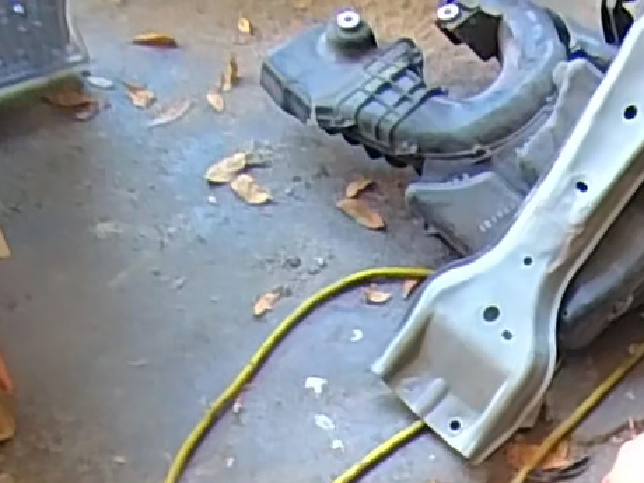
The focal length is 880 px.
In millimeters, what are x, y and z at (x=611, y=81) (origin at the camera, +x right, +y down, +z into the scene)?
(234, -129, 706)

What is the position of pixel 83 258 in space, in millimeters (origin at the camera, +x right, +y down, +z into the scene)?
(-216, 18, 845)

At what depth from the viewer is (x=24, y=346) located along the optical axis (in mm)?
790

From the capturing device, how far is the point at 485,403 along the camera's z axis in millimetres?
678

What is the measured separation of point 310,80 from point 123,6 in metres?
0.304

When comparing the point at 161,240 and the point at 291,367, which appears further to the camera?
the point at 161,240

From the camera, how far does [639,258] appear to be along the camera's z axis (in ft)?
2.275

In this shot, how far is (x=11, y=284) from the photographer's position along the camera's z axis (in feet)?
2.706

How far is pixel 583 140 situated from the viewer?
0.704m

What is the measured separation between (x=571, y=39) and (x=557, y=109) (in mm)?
100

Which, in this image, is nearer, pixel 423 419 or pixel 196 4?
pixel 423 419

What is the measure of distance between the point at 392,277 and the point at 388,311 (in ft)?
0.111

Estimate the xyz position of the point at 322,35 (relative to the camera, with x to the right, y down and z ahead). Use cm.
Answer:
(0.3, -19.3, 86.7)

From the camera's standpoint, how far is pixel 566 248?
2.271 ft

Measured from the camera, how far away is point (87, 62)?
3.154 ft

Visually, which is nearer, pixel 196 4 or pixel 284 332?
pixel 284 332

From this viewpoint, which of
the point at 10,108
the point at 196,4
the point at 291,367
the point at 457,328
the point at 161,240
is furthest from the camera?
the point at 196,4

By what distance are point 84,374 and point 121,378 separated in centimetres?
3.3

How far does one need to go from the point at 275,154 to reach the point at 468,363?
329 mm

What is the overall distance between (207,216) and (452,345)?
11.56 inches

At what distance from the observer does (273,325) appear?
78.4cm

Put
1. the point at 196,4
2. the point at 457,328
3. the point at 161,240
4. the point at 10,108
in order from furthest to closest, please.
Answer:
1. the point at 196,4
2. the point at 10,108
3. the point at 161,240
4. the point at 457,328

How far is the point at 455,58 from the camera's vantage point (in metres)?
0.965
